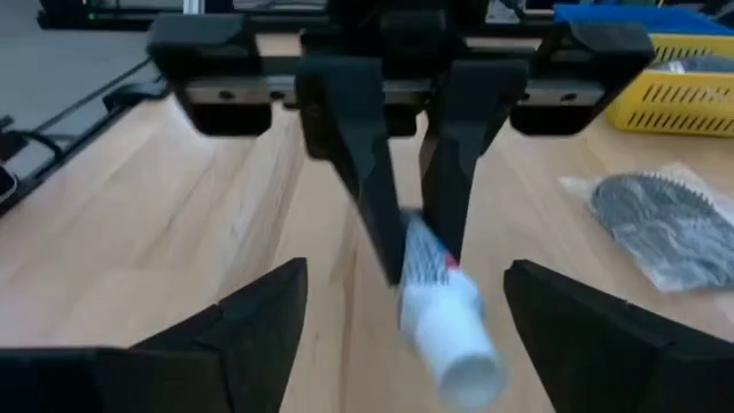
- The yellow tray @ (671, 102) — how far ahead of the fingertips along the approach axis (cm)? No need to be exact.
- 21 cm.
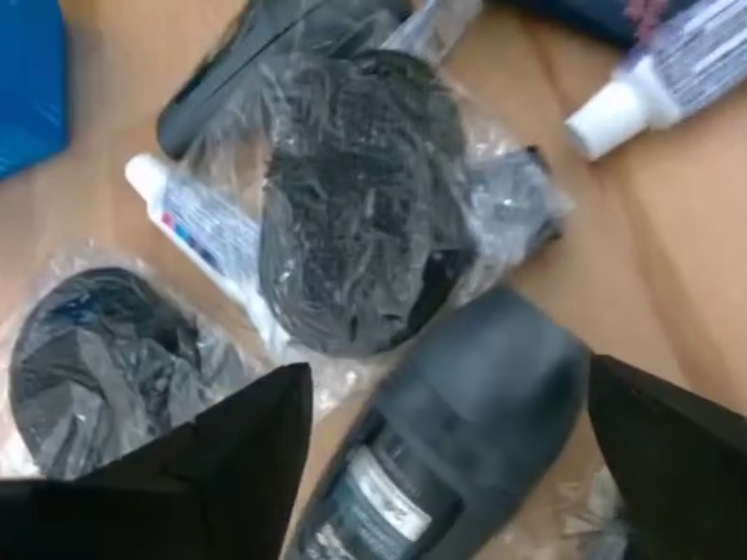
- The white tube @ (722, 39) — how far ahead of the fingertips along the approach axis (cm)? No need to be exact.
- 6 cm.
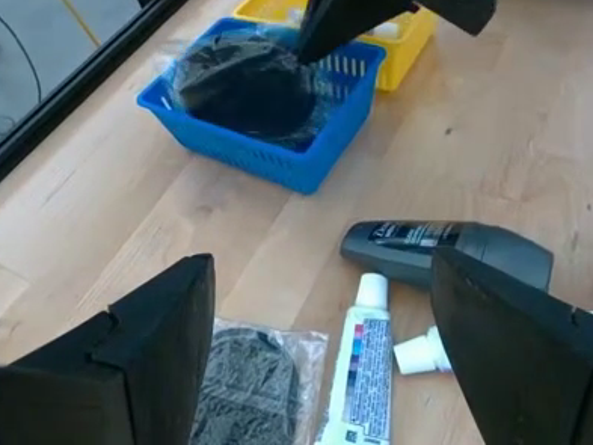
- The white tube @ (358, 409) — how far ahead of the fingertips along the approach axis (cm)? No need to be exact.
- 9 cm.
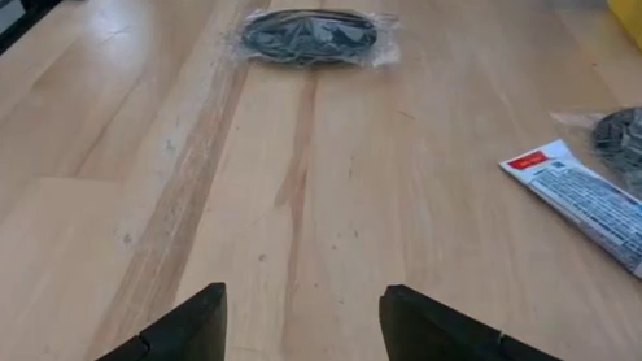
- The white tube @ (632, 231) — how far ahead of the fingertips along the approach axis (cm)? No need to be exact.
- 6 cm.
